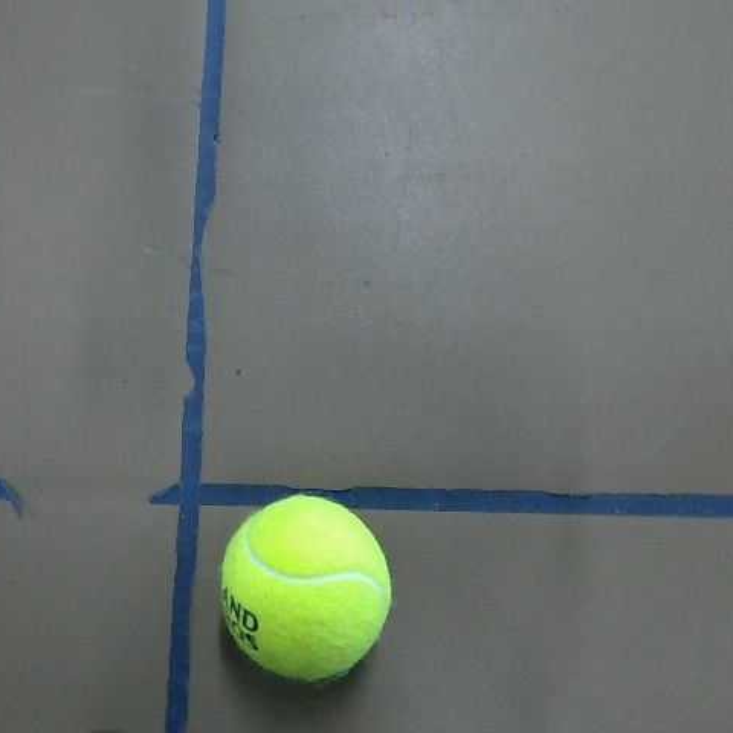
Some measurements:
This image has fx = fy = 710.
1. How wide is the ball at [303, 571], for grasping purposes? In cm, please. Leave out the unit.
6.4
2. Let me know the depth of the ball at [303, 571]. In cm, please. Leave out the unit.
25.7
